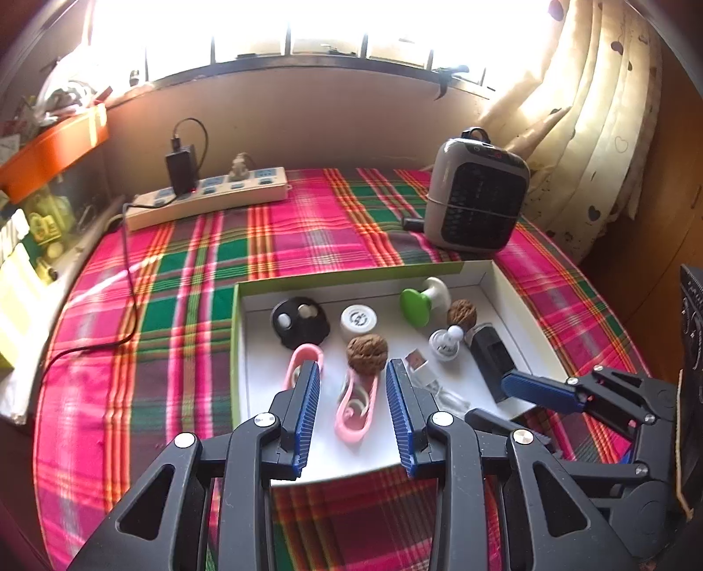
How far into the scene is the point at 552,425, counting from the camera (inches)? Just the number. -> 6.6
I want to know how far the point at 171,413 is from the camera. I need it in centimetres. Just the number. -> 15.2
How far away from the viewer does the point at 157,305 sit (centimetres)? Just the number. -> 21.3
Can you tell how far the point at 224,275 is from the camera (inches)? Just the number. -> 9.7
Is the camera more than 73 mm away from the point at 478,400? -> yes
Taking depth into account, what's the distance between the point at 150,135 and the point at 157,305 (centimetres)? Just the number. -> 38.8
